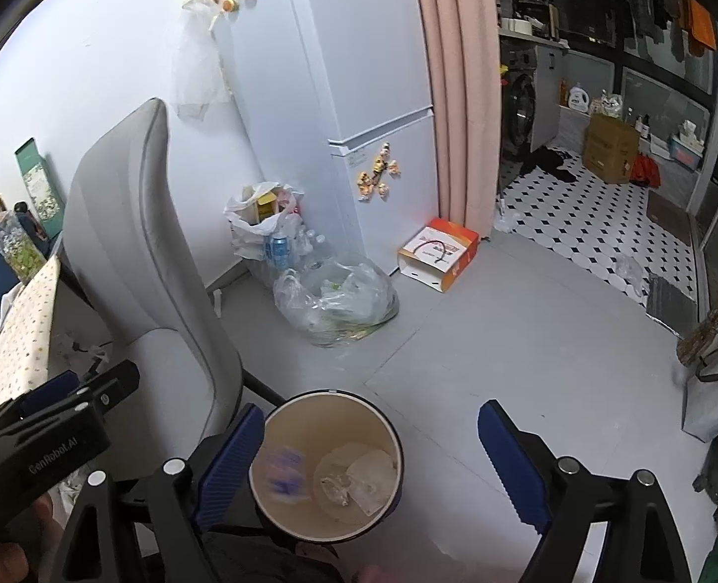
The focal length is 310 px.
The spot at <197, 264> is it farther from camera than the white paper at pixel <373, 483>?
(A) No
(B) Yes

B

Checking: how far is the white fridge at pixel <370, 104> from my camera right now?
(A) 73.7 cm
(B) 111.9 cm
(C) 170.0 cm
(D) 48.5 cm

A

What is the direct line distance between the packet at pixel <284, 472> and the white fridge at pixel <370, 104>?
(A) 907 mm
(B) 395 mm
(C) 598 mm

A

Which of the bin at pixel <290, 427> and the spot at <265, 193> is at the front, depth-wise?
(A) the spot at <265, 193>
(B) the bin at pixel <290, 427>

B

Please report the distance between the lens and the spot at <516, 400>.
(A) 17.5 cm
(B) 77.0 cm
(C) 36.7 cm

B

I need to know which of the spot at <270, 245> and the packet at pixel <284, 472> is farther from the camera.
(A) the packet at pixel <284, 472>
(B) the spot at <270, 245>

B

